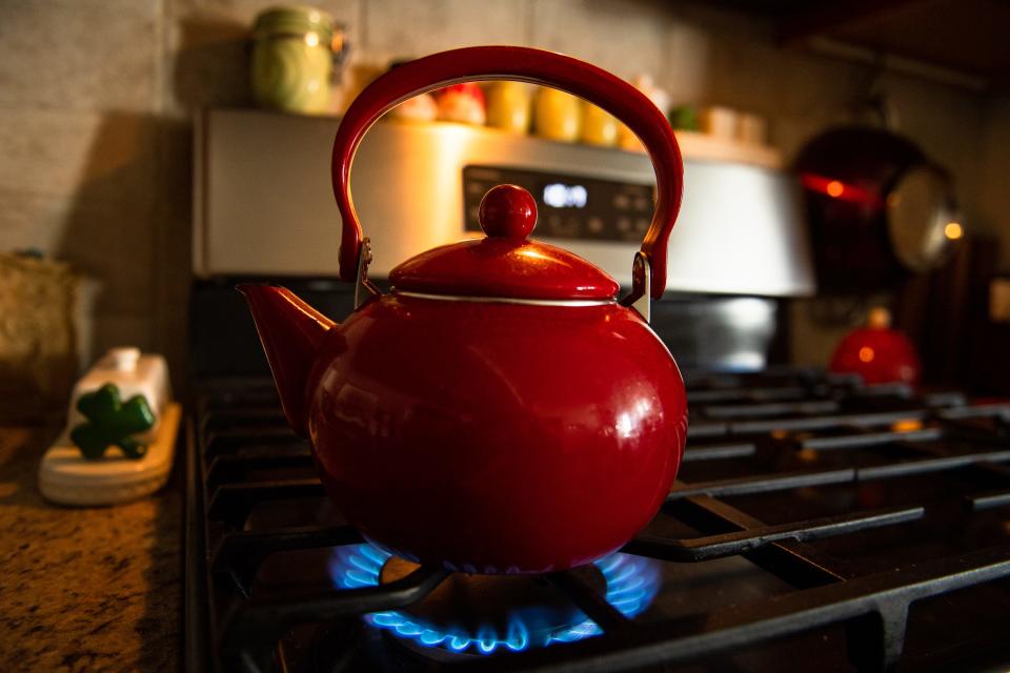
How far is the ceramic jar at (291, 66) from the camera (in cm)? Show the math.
Endpoints: (297, 5), (297, 114)
True size ≈ 13.2 cm
Size in the image = 114 - 5 = 109 px
Focal length ≈ 660 px
Distance from the camera = focal length * true size / size in the image = 660 * 13.2 / 109 = 79.9 cm
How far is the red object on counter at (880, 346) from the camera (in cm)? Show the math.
Endpoints: (828, 366), (919, 366)
True size ≈ 14.5 cm
Size in the image = 919 - 828 = 91 px
Distance from the camera = focal length * true size / size in the image = 660 * 14.5 / 91 = 105.2 cm
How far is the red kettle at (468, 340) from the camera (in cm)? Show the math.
Endpoints: (471, 46), (468, 572)
True size ≈ 24.8 cm
Size in the image = sqrt((471 - 468)^2 + (572 - 46)^2) = 526 px
Distance from the camera = focal length * true size / size in the image = 660 * 24.8 / 526 = 31.1 cm
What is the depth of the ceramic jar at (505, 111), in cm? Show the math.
Endpoints: (508, 80), (508, 133)
True size ≈ 7.4 cm
Size in the image = 133 - 80 = 53 px
Distance from the camera = focal length * true size / size in the image = 660 * 7.4 / 53 = 92.2 cm
